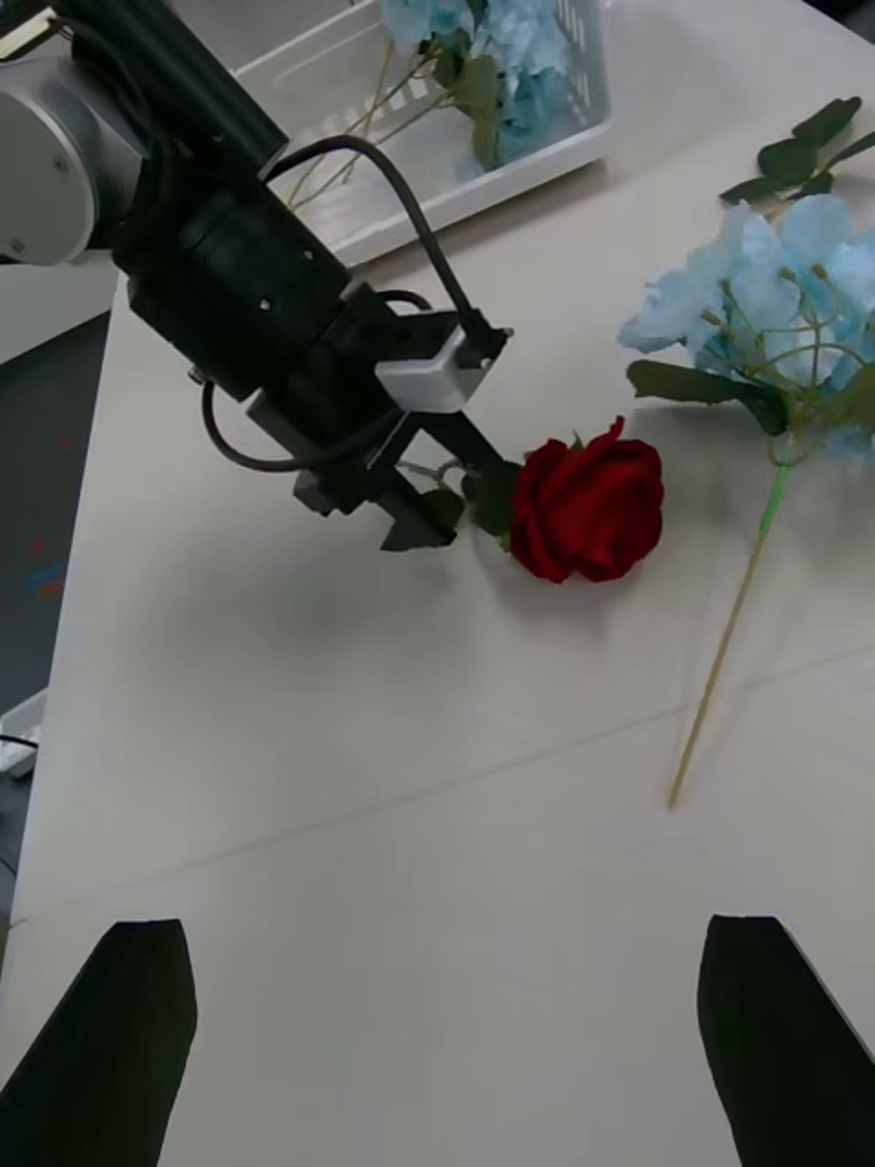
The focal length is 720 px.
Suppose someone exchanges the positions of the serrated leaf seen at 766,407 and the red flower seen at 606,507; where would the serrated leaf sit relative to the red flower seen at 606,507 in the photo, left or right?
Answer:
left
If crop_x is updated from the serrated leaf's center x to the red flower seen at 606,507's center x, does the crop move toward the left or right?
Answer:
left
